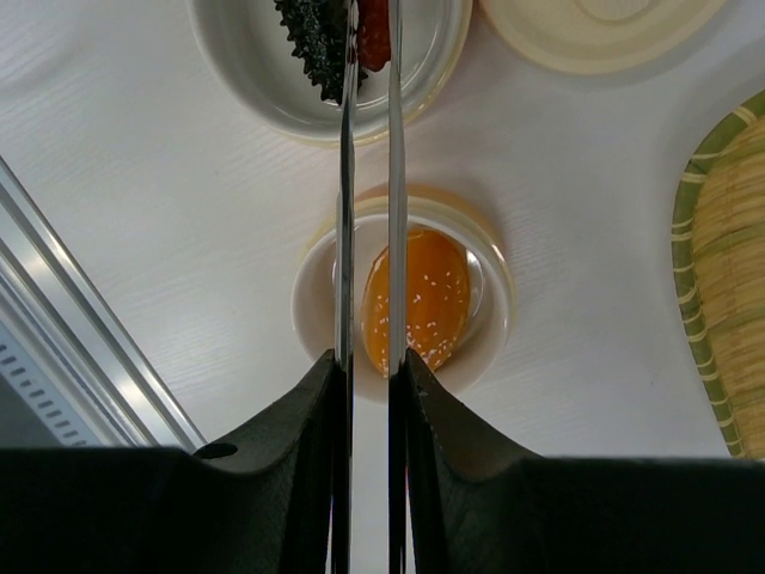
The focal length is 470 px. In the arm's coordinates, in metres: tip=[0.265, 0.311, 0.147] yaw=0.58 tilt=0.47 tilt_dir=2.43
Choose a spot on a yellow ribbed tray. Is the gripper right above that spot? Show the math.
Yellow ribbed tray: pixel (718, 220)
Spot straight below the gripper: (406, 232)
Error right in the image: about 0.152 m
Error up in the image: about 0.021 m
Image right, in the arm's axes = (cos(yaw), sin(yaw)) = (cos(0.58), sin(0.58)) = (0.836, 0.548)
Image up, in the arm's axes = (-sin(yaw), cos(yaw)) = (-0.548, 0.836)
Move = error right * image right + error up * image up = 0.152 * (0.836, 0.548) + 0.021 * (-0.548, 0.836) = (0.116, 0.101) m
New position = tip + move = (0.265, 0.311) + (0.116, 0.101) = (0.381, 0.412) m
Distance to move = sqrt(0.116^2 + 0.101^2) = 0.154 m
Lined up (within 0.02 m)? 0.154 >= 0.02, so no
